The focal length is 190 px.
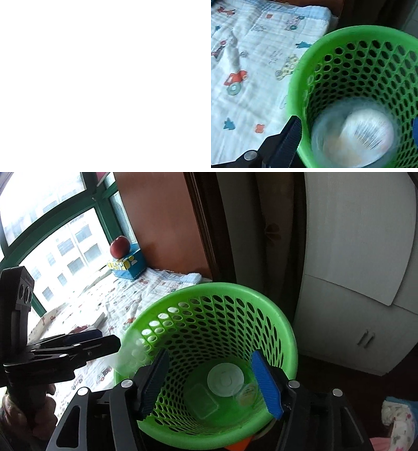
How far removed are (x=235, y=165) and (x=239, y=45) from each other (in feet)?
0.880

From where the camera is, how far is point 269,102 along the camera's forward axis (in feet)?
0.807

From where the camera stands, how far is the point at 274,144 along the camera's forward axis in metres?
0.089

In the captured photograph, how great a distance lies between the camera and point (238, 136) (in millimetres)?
218

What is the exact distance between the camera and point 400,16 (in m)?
0.581

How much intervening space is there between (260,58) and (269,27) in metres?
0.074

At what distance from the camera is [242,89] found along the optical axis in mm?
255

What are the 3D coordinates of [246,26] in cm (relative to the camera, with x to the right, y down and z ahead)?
(-13.5, -10.5, 32.9)

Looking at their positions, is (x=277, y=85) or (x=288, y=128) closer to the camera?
(x=288, y=128)

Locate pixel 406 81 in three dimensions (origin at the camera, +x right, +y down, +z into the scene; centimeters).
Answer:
(17.3, -0.2, 32.4)

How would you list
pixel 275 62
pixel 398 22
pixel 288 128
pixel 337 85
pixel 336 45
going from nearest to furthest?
pixel 288 128 → pixel 336 45 → pixel 275 62 → pixel 337 85 → pixel 398 22

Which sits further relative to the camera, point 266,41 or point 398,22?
point 398,22

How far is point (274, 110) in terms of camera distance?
239 mm

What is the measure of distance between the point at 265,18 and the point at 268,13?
19 millimetres

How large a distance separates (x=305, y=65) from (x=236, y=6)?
270 millimetres

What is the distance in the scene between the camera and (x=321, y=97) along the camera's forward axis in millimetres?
324

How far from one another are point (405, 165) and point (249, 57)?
361 millimetres

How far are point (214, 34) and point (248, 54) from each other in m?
0.105

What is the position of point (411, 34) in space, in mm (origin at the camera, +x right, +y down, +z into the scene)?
(338, -174, 575)

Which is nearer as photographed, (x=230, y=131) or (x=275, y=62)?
(x=230, y=131)

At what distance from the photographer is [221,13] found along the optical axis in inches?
13.98

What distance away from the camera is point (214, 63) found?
28.2 cm

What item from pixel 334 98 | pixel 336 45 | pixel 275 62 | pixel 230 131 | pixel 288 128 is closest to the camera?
pixel 288 128
